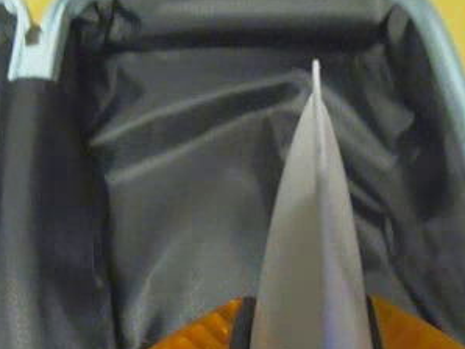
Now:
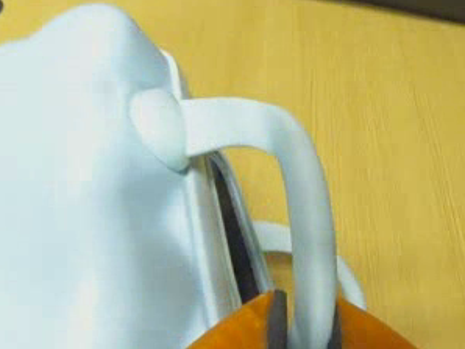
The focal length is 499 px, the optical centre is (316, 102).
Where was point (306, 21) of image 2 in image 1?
out of view
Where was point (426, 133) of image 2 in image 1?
out of view
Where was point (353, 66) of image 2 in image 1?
out of view
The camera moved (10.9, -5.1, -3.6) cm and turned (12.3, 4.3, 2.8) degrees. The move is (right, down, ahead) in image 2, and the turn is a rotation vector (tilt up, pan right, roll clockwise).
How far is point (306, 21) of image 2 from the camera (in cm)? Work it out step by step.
In image 1: out of view, so can't triangulate
Estimated depth: about 60.7 cm
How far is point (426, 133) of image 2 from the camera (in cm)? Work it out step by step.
In image 1: out of view, so can't triangulate
Estimated depth: about 50.3 cm
